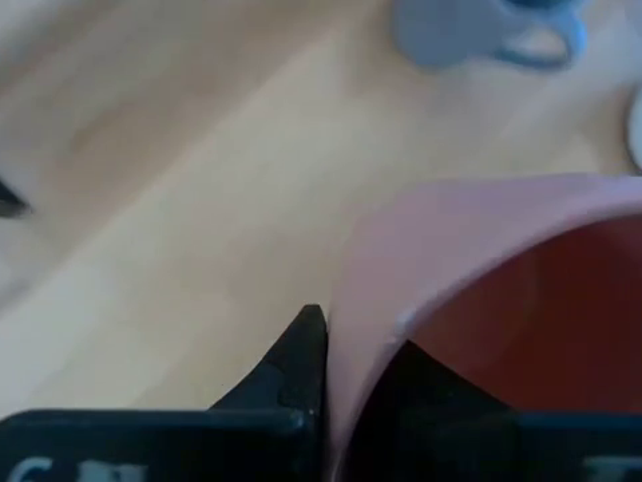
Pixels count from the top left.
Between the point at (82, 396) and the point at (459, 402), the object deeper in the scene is the point at (82, 396).
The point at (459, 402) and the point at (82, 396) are 0.274 metres apart.
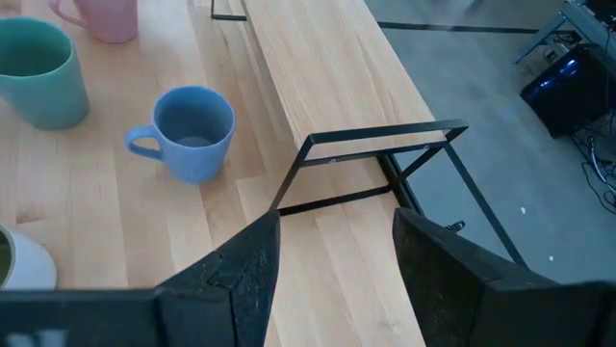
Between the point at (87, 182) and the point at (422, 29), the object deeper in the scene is the point at (422, 29).
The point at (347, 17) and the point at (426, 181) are 1.516 metres apart.
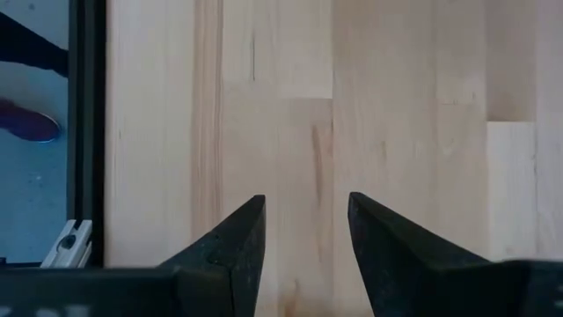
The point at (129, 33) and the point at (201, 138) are 0.106 metres apart.
